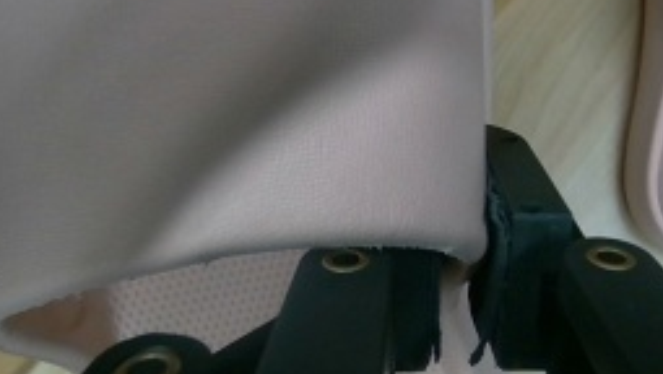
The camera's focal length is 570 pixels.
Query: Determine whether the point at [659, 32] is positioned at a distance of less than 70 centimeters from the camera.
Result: Yes.
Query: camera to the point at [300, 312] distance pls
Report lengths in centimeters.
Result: 7.1 centimeters.
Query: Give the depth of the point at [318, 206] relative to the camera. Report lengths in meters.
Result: 0.086 meters.
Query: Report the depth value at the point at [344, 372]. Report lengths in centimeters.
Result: 6.0 centimeters.
